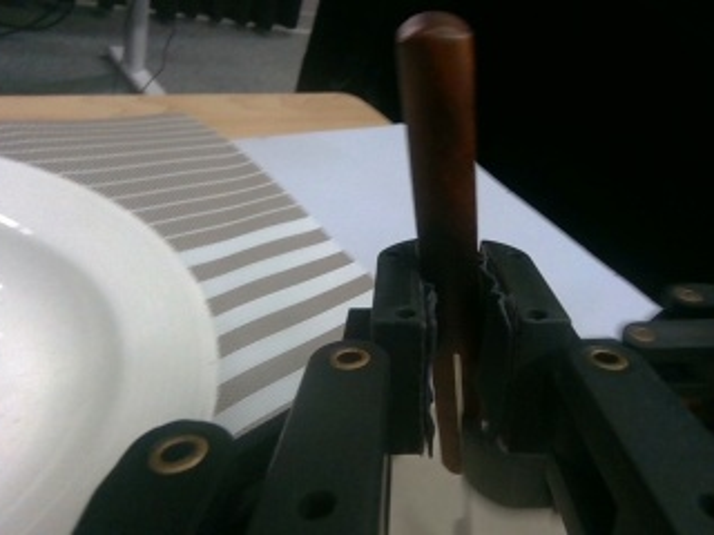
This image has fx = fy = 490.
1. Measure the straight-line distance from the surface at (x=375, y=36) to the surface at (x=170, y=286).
approx. 117.4 cm
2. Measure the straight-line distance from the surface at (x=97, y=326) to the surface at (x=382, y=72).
approx. 116.4 cm
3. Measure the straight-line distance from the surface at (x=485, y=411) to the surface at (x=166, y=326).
approx. 13.8 cm
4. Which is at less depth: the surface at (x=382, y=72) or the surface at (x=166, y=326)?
the surface at (x=166, y=326)
